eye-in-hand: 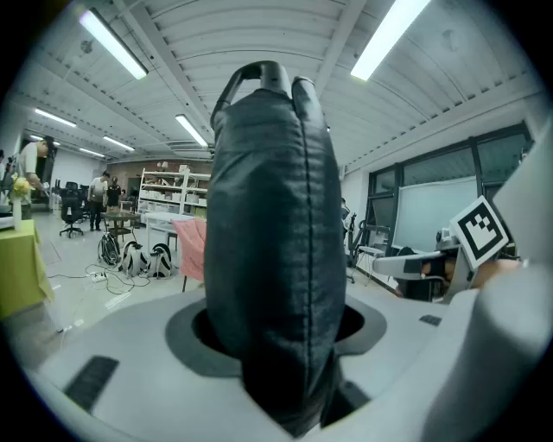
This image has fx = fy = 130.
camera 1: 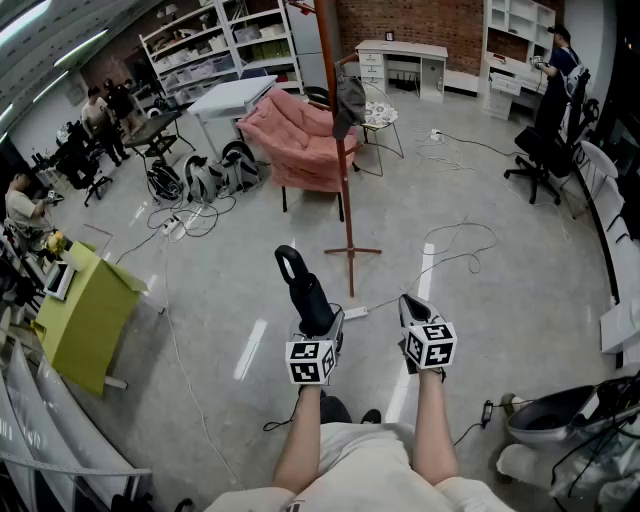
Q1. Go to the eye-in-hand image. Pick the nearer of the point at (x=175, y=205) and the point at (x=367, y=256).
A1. The point at (x=367, y=256).

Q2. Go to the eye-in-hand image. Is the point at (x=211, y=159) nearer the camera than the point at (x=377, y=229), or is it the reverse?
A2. The point at (x=377, y=229).

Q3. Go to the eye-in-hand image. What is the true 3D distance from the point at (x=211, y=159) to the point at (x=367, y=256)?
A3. Approximately 493 centimeters.

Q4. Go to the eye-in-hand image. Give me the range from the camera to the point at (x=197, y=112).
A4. Approximately 164 centimeters.

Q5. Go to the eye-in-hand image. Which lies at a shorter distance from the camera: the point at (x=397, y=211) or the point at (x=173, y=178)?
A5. The point at (x=397, y=211).

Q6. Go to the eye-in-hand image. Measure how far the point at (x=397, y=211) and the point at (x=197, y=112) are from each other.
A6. Approximately 419 centimeters.

